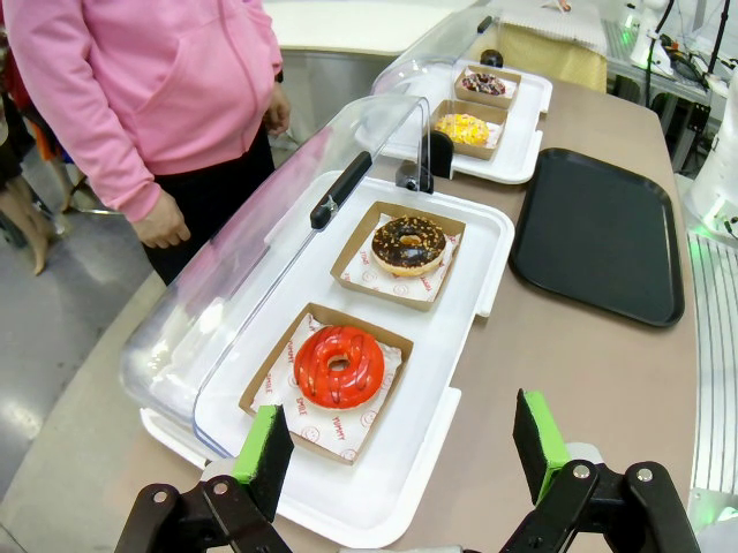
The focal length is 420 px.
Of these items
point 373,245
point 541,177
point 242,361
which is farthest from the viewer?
point 541,177

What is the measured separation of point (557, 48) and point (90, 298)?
247.2 cm

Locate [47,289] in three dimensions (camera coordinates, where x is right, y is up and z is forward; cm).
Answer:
(-174.9, -3.8, 180.2)

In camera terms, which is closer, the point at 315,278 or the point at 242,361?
the point at 242,361

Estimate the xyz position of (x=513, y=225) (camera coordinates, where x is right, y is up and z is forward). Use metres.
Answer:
(0.211, 0.084, 0.582)

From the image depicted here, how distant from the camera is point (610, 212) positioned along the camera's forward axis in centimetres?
59.6

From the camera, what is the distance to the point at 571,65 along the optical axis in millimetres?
1520

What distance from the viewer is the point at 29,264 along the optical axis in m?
1.925

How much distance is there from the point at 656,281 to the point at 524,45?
1499 mm

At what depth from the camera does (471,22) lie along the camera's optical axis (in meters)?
0.800

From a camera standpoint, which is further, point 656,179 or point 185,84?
point 656,179

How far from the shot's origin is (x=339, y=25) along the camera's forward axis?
1.233 metres

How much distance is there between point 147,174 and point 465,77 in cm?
66.7

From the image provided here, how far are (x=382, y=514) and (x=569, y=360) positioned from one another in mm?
272

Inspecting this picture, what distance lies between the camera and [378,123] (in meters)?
0.409

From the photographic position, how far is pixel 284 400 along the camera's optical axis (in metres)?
0.421

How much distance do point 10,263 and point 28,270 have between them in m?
0.246

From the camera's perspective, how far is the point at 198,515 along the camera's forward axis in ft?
0.286

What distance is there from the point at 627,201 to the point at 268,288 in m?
0.623

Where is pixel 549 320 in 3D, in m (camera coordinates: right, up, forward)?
(0.221, -0.047, 0.479)

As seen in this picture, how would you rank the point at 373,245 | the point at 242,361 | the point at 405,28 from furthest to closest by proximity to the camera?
the point at 405,28, the point at 373,245, the point at 242,361

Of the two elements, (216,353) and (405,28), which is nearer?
(216,353)

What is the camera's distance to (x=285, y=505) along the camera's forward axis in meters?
0.337
